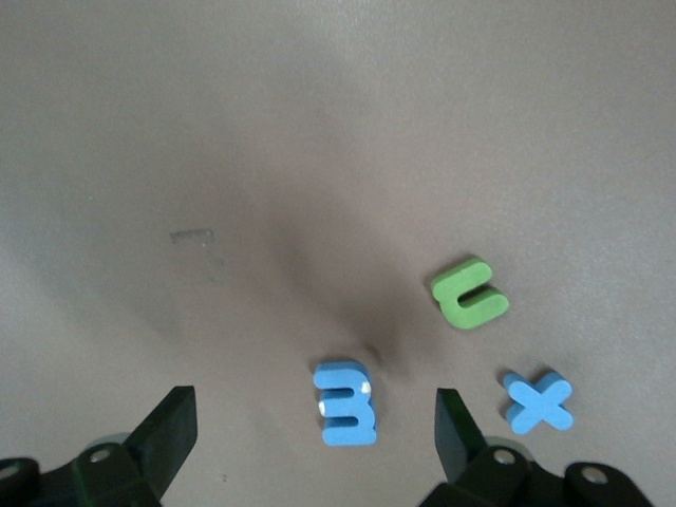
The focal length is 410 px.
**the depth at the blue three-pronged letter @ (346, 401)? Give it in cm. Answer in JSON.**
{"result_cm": 17.5}

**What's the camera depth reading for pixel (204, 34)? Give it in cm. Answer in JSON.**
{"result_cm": 16.0}

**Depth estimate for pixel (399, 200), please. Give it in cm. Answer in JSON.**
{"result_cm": 16.3}

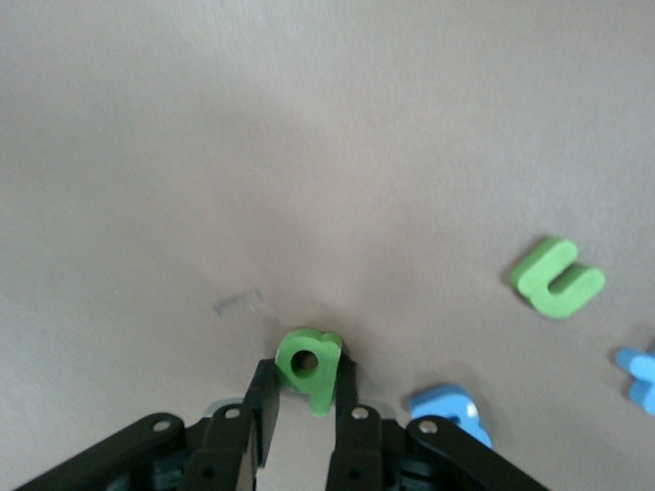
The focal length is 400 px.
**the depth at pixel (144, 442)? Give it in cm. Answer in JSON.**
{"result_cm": 10.3}

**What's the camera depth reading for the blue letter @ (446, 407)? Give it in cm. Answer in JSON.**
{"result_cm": 15.0}

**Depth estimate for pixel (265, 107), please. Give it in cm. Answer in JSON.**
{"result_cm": 14.1}

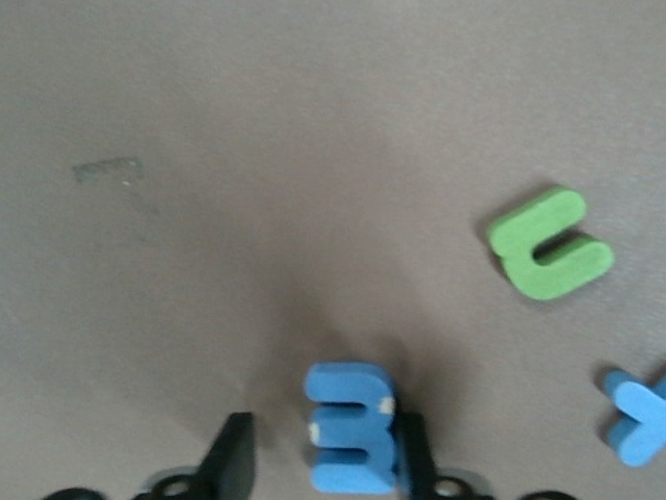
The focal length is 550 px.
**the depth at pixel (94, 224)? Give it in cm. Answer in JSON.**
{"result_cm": 15.5}

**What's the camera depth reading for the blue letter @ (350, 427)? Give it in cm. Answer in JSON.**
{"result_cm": 14.5}

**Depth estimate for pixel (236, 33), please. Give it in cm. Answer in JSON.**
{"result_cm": 13.9}

